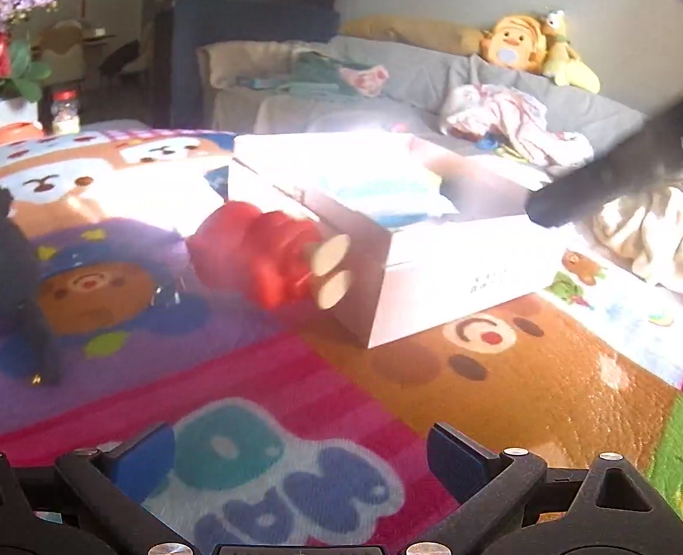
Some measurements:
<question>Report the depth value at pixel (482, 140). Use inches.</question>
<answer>47.8 in</answer>
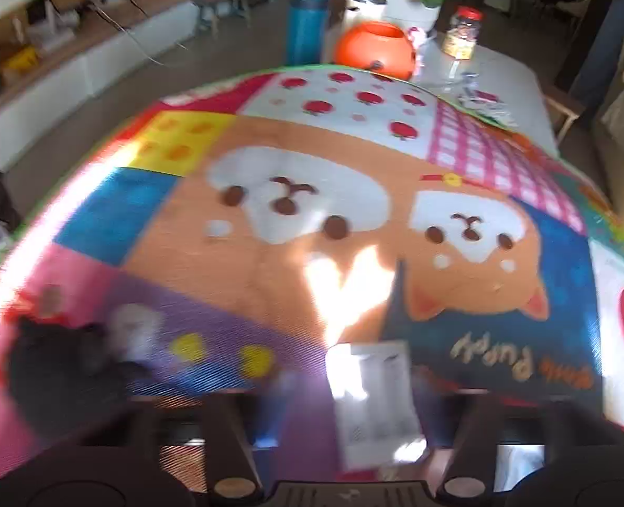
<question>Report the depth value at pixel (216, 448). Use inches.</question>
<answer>2.6 in</answer>
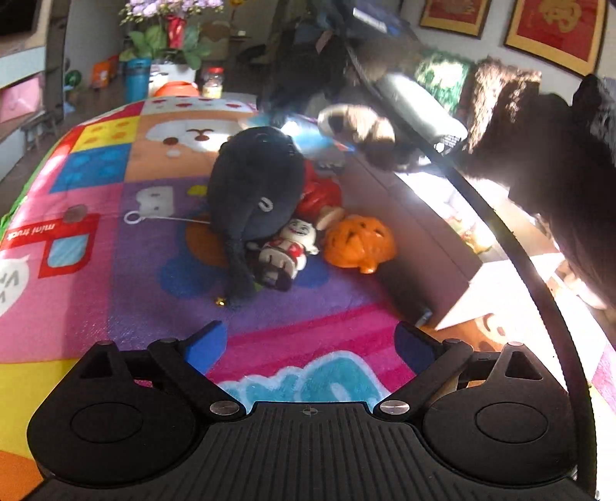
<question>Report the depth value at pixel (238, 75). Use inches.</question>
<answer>128.1 in</answer>
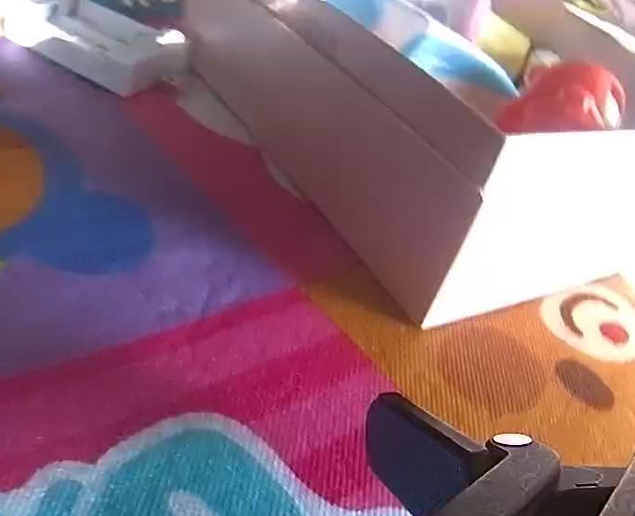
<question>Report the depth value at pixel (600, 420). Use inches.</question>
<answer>8.2 in</answer>
